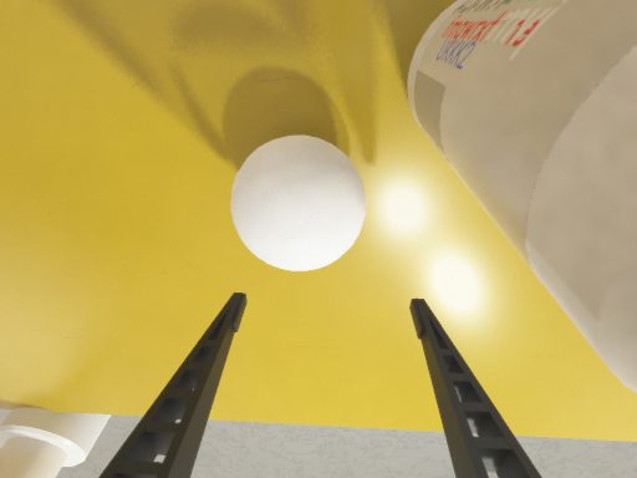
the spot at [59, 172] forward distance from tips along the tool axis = 6 cm
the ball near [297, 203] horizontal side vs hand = Left
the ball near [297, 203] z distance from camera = 11 cm
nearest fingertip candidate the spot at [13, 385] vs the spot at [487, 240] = The spot at [487, 240]
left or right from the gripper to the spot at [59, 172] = Left
